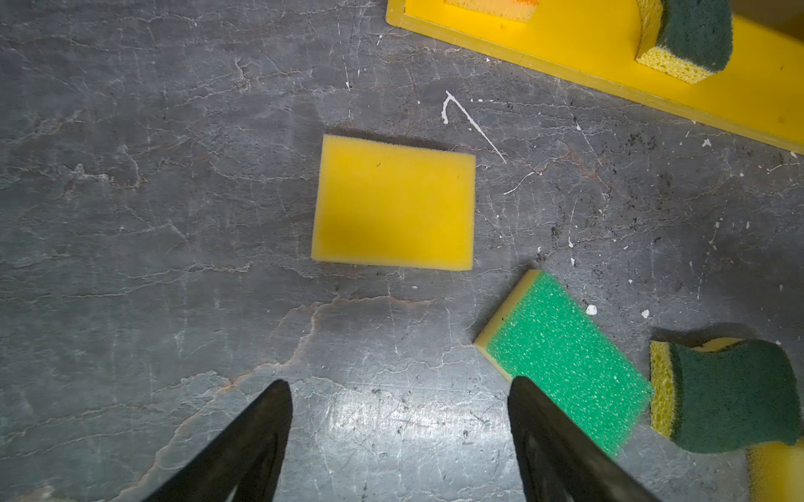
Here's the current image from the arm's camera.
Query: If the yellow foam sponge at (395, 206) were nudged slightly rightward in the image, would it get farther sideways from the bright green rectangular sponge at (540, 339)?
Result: no
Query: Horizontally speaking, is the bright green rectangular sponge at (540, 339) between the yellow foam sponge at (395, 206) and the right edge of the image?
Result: yes
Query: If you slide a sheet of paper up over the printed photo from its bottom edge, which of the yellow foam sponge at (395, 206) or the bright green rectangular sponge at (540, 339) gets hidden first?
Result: the bright green rectangular sponge
